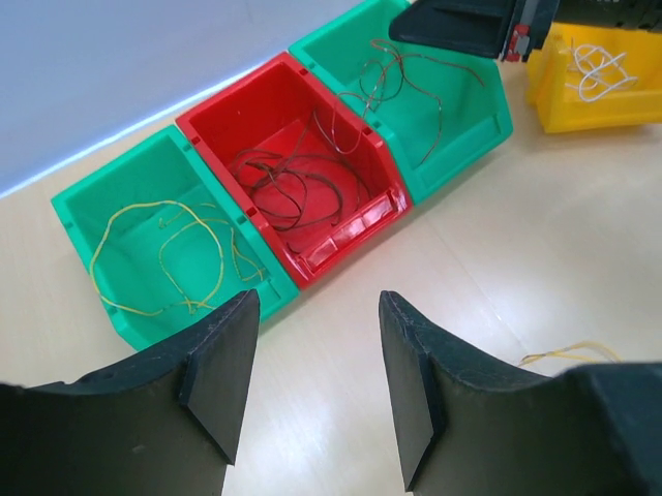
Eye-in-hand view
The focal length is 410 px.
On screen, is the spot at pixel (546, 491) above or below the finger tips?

Below.

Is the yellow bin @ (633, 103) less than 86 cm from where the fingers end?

Yes.

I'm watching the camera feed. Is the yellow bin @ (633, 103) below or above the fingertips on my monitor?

Above.

